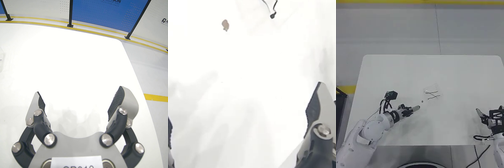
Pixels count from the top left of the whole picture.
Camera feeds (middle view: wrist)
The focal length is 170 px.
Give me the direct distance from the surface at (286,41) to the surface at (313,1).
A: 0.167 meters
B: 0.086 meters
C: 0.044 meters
A
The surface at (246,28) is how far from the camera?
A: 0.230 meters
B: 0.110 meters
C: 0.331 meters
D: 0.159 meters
A
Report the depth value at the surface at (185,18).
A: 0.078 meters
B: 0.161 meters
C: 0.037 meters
B
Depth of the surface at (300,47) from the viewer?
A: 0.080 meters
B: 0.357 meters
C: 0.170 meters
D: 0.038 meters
B
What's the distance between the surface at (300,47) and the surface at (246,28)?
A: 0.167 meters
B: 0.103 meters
A
